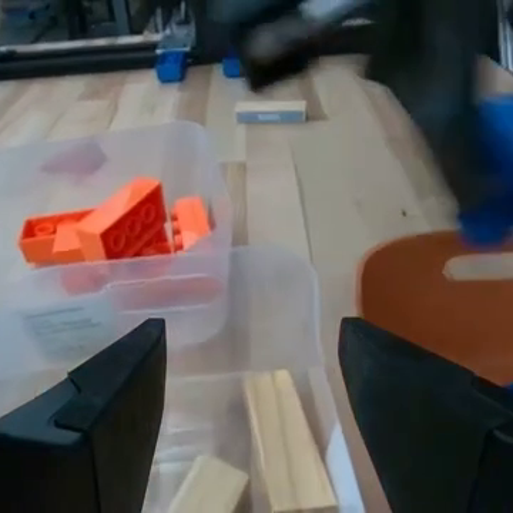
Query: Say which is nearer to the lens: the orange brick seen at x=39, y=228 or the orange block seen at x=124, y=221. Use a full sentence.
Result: The nearer to the camera, of the orange brick seen at x=39, y=228 and the orange block seen at x=124, y=221, is the orange block.
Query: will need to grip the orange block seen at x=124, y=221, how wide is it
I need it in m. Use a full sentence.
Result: The real-world width of the orange block seen at x=124, y=221 is close to 0.036 meters.
